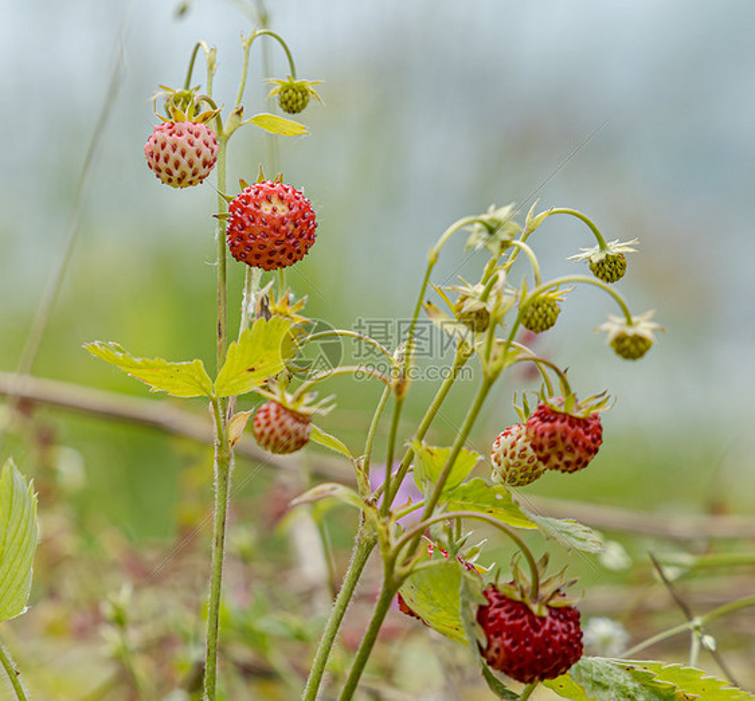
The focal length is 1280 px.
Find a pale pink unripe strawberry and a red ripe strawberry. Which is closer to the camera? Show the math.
Pale pink unripe strawberry: pixel (182, 153), depth ≈ 17.6 cm
Red ripe strawberry: pixel (528, 638), depth ≈ 15.4 cm
Compare the depths: 15.4 < 17.6
Closer to the camera: red ripe strawberry
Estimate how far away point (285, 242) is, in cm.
17.3
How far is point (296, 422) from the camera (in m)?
0.17
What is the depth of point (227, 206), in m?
0.18
